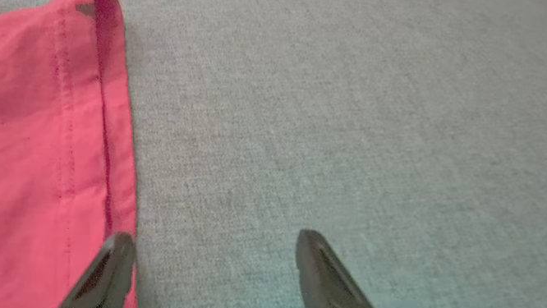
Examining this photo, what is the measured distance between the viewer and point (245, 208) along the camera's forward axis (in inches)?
5.52

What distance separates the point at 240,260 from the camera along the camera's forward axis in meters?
0.13

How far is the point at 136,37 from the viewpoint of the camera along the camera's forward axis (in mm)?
194

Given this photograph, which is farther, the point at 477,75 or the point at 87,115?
the point at 477,75

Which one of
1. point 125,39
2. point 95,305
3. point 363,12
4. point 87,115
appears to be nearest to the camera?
point 95,305

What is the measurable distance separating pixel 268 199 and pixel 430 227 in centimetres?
5.6

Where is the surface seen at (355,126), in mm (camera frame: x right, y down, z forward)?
(33, -11, 174)

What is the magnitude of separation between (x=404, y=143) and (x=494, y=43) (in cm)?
10.2

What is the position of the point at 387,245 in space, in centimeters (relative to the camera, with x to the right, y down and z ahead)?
(3.7, 3.0, 14.2)

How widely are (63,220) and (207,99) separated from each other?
77 mm

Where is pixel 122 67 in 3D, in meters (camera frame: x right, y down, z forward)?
(-0.064, -0.037, 0.170)

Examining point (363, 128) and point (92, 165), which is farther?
point (363, 128)

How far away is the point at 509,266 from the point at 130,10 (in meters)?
0.20

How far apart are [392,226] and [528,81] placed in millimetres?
120

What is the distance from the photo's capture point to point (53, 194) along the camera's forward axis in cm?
12.6

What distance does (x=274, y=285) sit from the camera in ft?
0.41

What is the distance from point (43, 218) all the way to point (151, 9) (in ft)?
0.44

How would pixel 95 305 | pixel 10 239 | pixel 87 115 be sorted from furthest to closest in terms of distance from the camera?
pixel 87 115, pixel 10 239, pixel 95 305

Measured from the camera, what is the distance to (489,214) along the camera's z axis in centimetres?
15.7

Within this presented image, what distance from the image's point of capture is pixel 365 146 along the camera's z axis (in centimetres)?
16.8

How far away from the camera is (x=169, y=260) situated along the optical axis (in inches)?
4.88

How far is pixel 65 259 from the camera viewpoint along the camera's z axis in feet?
0.37

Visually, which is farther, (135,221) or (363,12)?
(363,12)
